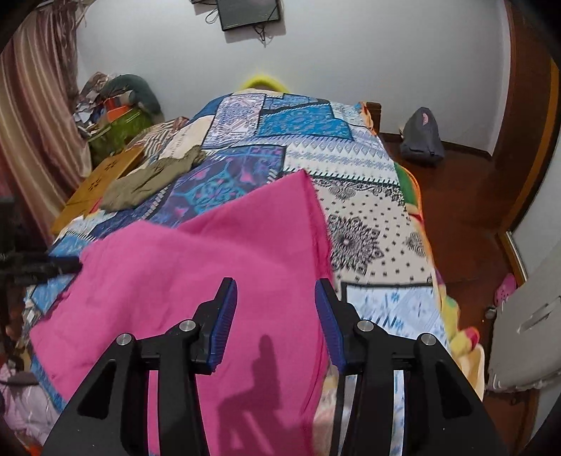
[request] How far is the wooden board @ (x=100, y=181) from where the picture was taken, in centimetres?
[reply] 67.6 cm.
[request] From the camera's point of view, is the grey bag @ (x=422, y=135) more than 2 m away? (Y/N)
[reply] N.
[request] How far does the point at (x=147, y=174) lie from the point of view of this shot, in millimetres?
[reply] The camera is 502 mm from the point at (x=147, y=174).
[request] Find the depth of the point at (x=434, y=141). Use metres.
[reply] The depth is 1.127 m.
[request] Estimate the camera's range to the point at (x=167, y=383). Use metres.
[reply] 0.046 m or so.
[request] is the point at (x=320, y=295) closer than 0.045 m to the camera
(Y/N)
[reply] N.
